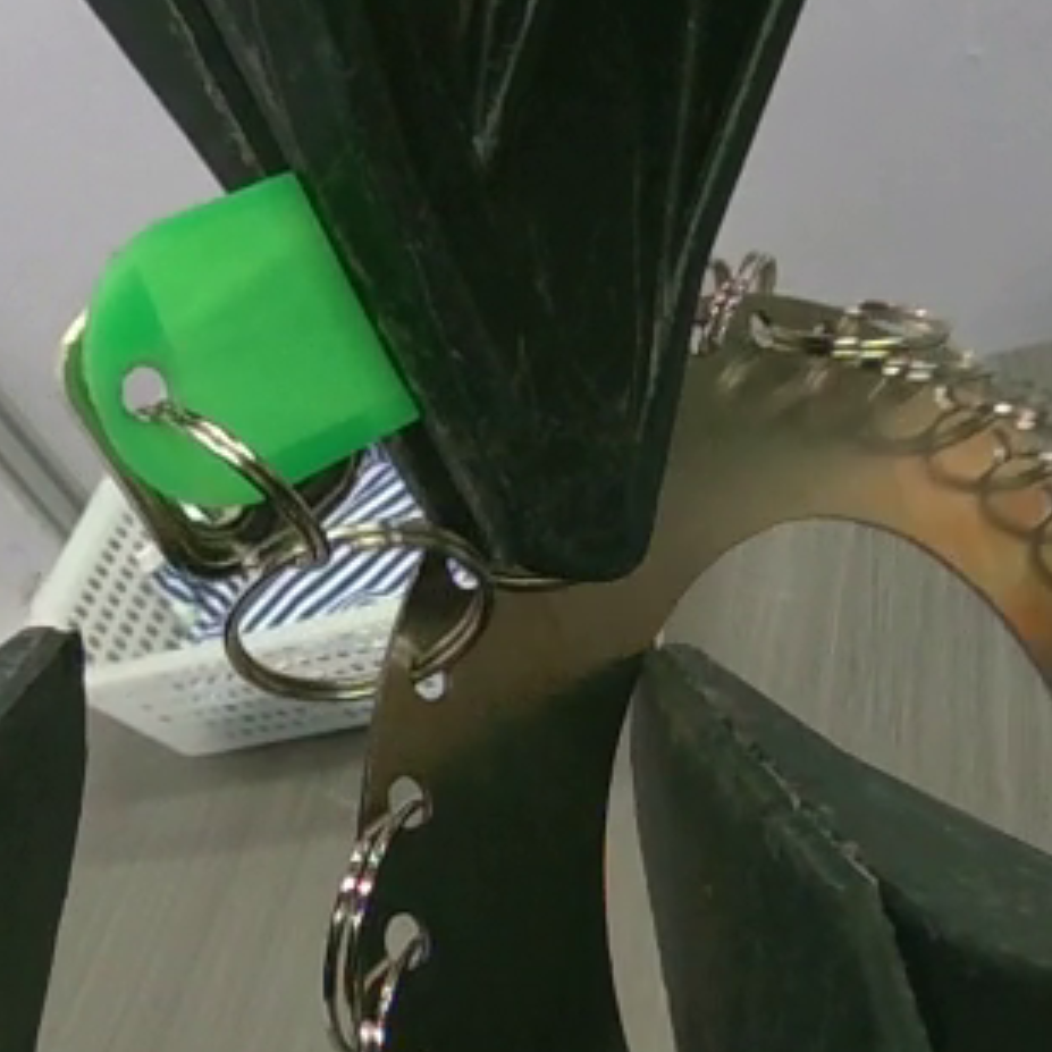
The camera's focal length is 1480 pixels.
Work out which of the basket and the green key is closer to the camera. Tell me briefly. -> The green key, by the look of it.
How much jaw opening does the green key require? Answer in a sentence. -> My estimate is 2.1 cm.
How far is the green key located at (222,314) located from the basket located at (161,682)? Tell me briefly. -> Just about 59.9 cm.
